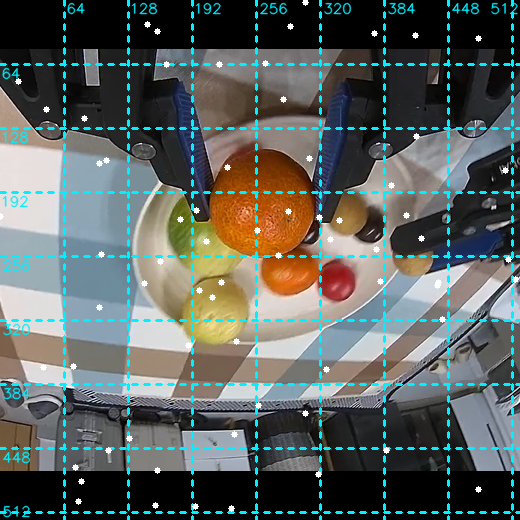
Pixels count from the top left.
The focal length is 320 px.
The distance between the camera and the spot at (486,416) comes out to 250.0cm.
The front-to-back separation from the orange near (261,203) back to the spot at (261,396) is 34.7cm.
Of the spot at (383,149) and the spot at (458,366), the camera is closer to the spot at (383,149).
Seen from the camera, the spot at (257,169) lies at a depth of 10.9cm.
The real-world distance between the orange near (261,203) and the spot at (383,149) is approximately 4.5cm.
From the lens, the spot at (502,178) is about 9.7cm away.
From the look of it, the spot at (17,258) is 20.5cm from the camera.
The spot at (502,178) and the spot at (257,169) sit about 9.6cm from each other.
